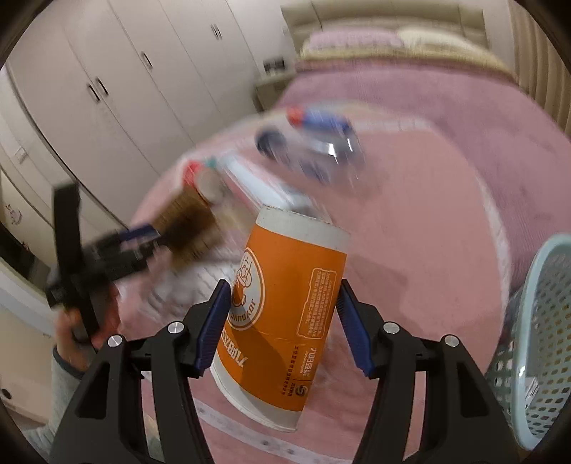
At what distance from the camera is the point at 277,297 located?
0.099 meters

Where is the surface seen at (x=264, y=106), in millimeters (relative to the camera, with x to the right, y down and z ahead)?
(-194, -1213, 1864)

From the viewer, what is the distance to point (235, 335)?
10.3cm

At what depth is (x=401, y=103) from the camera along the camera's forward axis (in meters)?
0.642

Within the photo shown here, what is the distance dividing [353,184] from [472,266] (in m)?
0.148

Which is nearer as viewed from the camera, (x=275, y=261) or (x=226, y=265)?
(x=275, y=261)

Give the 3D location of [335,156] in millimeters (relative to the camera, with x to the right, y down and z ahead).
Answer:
(46, -69, 190)

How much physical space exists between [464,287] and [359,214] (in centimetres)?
12.1

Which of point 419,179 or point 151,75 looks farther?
point 151,75

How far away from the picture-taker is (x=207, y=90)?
1.263m

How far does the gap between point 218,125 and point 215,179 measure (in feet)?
4.625

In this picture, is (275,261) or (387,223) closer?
(275,261)

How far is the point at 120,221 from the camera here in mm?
837

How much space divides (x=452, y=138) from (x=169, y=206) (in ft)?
2.336

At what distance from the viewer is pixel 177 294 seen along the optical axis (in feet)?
0.756

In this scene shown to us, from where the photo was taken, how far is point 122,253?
0.528 ft

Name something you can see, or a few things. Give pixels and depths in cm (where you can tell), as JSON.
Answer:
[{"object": "perforated basket", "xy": [535, 343]}, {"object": "orange paper cup", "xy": [282, 314], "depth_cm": 9.8}]

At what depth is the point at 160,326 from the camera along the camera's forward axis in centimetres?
21.1
